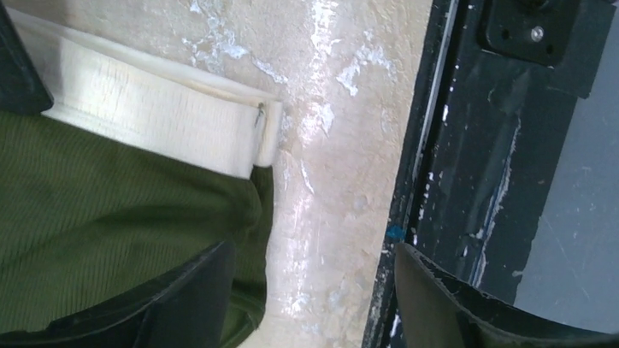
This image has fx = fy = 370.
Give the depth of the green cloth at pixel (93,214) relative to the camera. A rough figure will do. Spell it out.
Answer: eighteen centimetres
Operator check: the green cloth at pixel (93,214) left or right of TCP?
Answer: left
